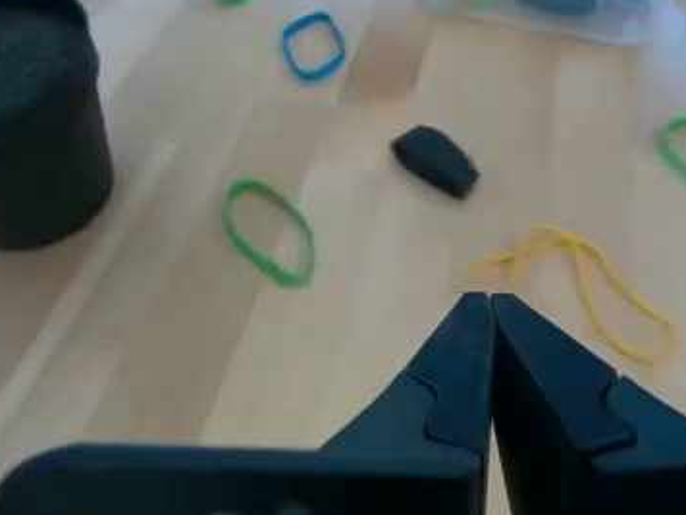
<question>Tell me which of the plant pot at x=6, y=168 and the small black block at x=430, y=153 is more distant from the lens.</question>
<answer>The small black block.</answer>
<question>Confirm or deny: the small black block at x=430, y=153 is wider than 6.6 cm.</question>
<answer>No.</answer>
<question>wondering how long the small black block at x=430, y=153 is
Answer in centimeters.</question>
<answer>5.0 cm.</answer>
